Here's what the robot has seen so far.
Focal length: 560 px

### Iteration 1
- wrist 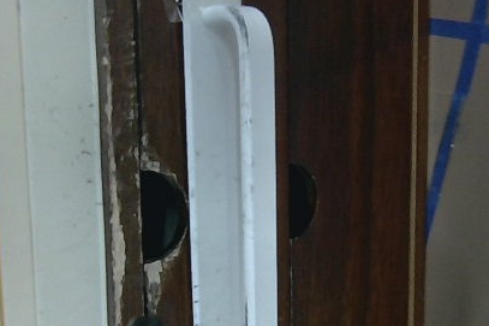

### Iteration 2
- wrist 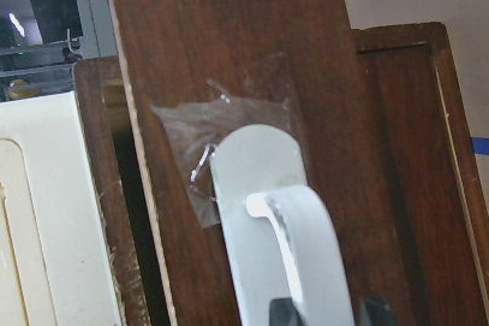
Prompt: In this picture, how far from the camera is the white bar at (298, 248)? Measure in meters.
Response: 0.147 m

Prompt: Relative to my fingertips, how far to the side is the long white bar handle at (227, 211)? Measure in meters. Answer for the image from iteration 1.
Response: Left: 0.042 m

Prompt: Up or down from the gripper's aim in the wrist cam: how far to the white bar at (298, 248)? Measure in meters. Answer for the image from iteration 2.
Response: Up: 0.024 m

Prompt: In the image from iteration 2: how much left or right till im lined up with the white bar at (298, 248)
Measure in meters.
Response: Left: 0.009 m

